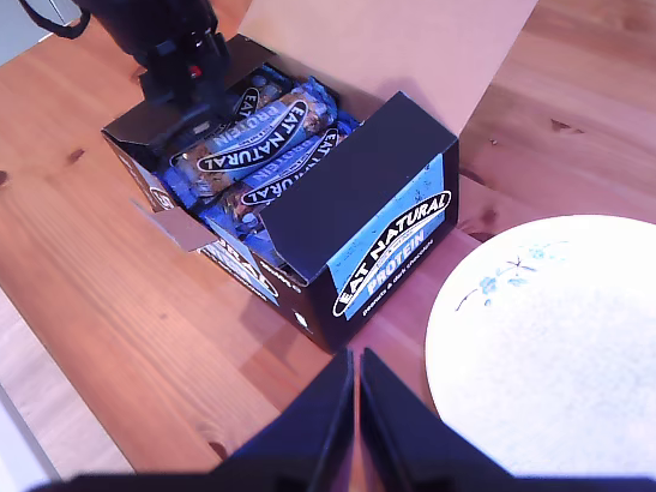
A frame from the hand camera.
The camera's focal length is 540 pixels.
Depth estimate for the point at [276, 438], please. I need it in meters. 0.088 m
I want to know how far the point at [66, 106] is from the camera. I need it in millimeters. 620 mm
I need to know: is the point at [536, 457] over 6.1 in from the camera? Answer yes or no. yes
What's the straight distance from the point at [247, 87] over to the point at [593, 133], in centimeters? 28.2 cm
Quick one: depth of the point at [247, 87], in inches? 17.2 in
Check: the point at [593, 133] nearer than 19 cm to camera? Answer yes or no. no
